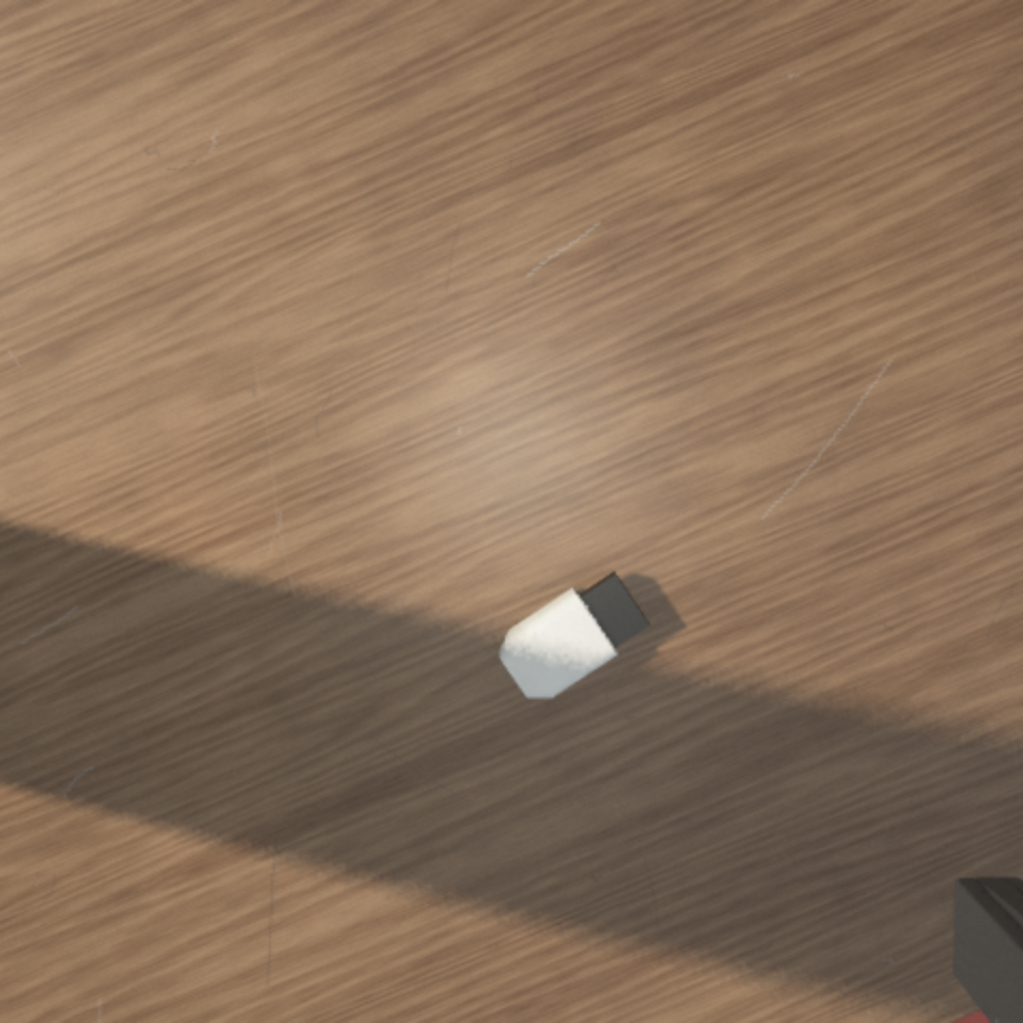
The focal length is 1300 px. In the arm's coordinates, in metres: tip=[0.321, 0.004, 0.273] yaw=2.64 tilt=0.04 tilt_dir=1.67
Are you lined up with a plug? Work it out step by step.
Plug: at (572, 638)
Going straight down, the gripper lands at: (463, 552)
Gap right in the picture ≈ 0.031 m
Gap up in the picture ≈ -0.023 m
Picture right, in the arm's axes = (cos(yaw), sin(yaw)) = (cos(2.64), sin(2.64)) = (-0.877, 0.481)
Picture up, in the arm's axes = (-sin(yaw), cos(yaw)) = (-0.481, -0.877)
Move = gap right × picture right + gap up × picture up = 0.031 × (-0.877, 0.481) + (-0.023) × (-0.481, -0.877) = (-0.016, 0.035) m
Target = tip + move = (0.321, 0.004) + (-0.016, 0.035) = (0.305, 0.039) m
Length of the move = √((-0.016)² + 0.035²) = 0.038 m
Lined up (within 0.02 m)? 0.038 ≥ 0.02, so no
